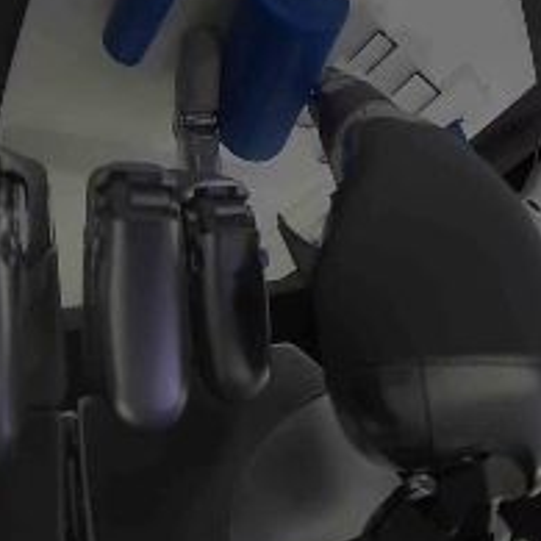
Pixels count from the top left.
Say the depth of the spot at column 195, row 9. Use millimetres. around 106 millimetres
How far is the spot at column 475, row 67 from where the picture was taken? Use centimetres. around 21.5 centimetres
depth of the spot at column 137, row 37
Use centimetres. around 8.9 centimetres
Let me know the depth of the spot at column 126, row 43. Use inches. around 3.5 inches
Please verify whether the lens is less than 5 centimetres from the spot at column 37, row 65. nope
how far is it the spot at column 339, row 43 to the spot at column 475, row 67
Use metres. around 0.142 metres
